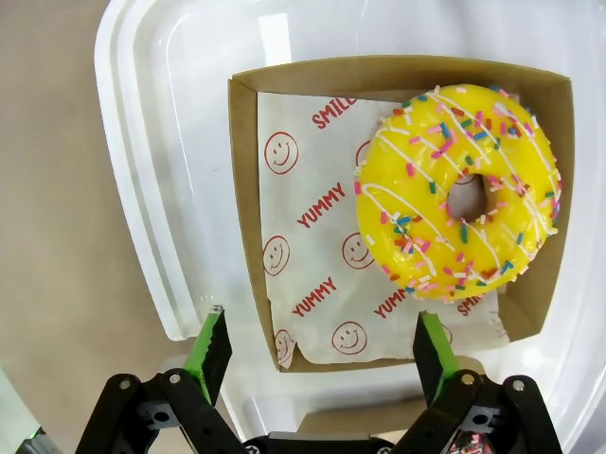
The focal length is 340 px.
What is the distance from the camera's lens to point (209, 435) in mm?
74

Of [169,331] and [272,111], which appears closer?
[272,111]

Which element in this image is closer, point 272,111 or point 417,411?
point 272,111

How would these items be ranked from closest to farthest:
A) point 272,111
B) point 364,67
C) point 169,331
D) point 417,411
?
point 364,67 → point 272,111 → point 169,331 → point 417,411

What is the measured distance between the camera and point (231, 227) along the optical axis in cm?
16.1

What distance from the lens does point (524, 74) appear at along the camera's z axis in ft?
0.353

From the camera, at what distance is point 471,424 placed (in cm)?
8.4

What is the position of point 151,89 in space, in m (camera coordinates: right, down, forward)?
(-0.066, -0.064, 0.130)

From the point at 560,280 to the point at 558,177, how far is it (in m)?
0.088

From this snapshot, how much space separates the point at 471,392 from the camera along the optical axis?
0.084 metres

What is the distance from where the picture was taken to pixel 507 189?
0.122 m

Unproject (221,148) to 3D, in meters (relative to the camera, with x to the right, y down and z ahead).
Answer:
(-0.037, -0.039, 0.147)

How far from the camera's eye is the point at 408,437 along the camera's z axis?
0.230 ft

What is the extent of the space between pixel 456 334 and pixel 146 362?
19.6cm

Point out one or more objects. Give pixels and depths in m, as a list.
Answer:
- yellow donut (459, 194): 0.144 m

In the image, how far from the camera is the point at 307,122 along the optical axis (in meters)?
0.141

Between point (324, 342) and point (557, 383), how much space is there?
205mm

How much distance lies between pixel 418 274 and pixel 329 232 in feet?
0.150
